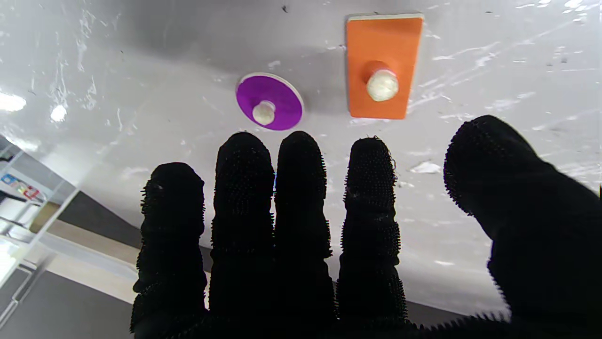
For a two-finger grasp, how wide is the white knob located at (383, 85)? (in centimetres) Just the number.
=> 1.3
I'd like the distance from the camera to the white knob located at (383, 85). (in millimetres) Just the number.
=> 117
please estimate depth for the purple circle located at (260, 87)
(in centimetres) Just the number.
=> 15.0
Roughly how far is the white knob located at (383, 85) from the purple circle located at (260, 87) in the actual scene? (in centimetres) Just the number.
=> 7.0
